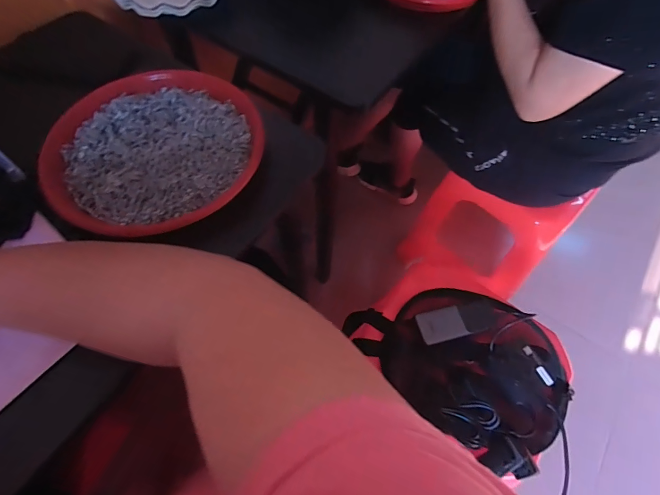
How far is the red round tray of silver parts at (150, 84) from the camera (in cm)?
42.4
